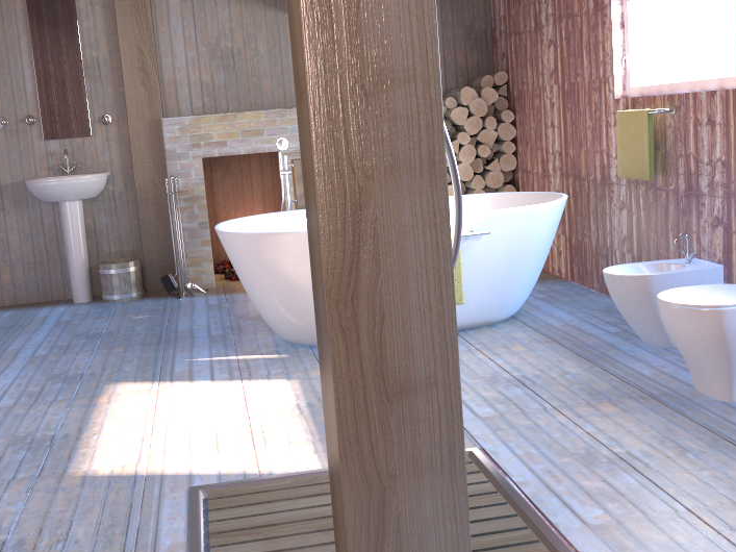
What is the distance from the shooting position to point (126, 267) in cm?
666

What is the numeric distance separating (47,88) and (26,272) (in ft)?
4.56

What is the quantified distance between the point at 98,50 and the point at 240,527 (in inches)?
196

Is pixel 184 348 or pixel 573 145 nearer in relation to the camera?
pixel 184 348

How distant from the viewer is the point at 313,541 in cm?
261

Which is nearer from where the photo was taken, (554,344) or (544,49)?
(554,344)

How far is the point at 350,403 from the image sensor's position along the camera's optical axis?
1821 millimetres

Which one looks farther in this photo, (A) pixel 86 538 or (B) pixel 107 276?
(B) pixel 107 276

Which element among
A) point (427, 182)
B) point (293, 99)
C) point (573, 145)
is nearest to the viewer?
point (427, 182)

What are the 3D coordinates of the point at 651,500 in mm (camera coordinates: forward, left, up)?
(2734, -826, -655)

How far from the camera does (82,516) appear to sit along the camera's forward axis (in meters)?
2.92

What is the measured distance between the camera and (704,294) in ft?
11.8

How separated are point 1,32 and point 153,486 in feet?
15.5

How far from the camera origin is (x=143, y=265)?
23.2ft

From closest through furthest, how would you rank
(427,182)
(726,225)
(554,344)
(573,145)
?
(427,182) → (726,225) → (554,344) → (573,145)

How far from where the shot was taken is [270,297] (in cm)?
475

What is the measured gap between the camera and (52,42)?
668cm

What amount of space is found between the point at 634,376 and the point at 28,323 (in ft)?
13.3

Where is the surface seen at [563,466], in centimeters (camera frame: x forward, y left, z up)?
(304, -64, -62)

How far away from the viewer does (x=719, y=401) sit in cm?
355

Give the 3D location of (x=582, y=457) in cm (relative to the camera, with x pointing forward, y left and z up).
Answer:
(309, -71, -60)

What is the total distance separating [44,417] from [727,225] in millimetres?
3167

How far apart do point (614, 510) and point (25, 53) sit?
5630 mm
